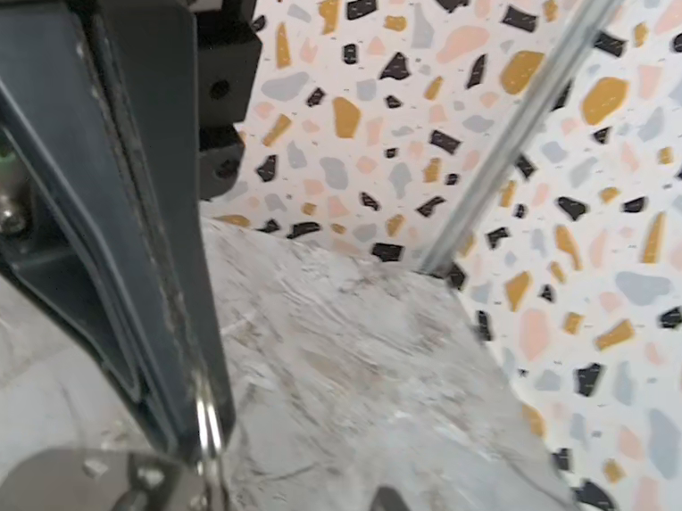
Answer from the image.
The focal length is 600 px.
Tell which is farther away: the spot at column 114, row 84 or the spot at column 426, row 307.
The spot at column 426, row 307.
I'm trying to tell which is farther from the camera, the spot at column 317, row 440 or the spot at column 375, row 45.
The spot at column 375, row 45.
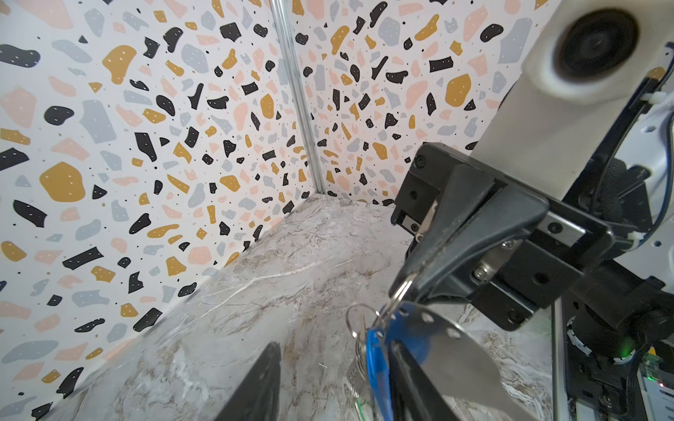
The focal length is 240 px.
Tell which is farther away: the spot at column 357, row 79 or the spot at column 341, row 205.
The spot at column 341, row 205.
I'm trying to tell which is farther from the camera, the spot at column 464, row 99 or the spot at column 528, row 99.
The spot at column 464, row 99.
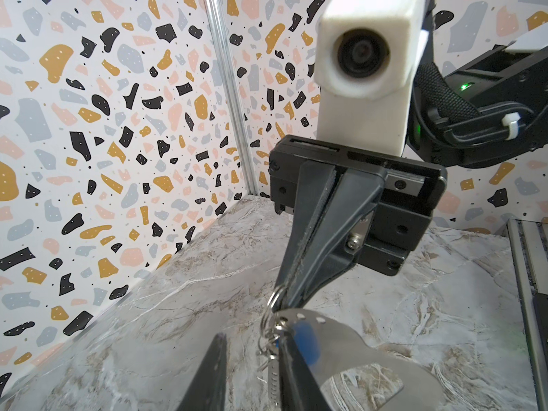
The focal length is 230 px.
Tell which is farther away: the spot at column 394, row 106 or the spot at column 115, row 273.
The spot at column 115, row 273.
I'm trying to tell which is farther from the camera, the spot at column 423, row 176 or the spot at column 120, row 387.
The spot at column 120, row 387.
